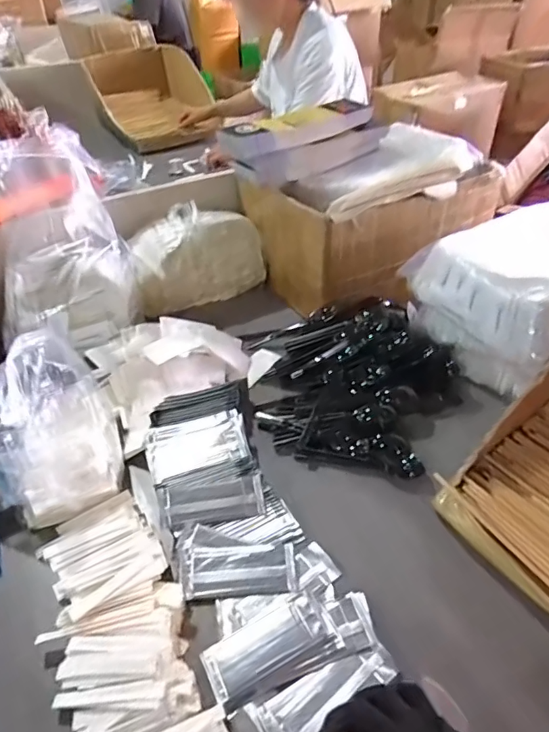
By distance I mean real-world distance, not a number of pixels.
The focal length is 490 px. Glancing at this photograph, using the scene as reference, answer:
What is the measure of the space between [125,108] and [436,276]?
1714 mm

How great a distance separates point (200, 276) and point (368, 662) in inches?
27.04

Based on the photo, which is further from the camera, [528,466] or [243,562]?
[528,466]

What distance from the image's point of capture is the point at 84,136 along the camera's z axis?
2002mm

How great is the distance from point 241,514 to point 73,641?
0.688 feet

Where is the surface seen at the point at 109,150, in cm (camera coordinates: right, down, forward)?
(-70.2, -91.7, 206.5)

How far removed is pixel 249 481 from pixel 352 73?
1.237 meters

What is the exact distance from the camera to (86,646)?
467 mm

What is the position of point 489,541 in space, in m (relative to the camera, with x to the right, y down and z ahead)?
(0.226, 0.185, 0.511)

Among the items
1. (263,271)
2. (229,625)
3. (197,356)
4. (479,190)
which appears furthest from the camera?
(263,271)

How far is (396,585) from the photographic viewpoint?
1.726ft

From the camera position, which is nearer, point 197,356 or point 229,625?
point 229,625

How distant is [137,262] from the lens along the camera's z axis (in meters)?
0.873

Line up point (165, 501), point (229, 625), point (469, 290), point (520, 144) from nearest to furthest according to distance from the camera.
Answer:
point (229, 625) < point (165, 501) < point (469, 290) < point (520, 144)

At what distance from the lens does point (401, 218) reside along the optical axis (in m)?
0.797

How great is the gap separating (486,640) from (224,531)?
0.951ft

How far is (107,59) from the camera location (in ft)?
6.058

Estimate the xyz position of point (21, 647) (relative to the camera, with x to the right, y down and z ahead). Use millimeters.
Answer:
(-252, 281, 485)

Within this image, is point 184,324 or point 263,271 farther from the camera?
point 263,271

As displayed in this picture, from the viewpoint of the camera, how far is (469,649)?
47.8 cm

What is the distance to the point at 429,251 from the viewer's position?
724 millimetres

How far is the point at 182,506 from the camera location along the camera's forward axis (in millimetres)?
572

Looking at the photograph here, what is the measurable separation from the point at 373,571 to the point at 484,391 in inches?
13.75
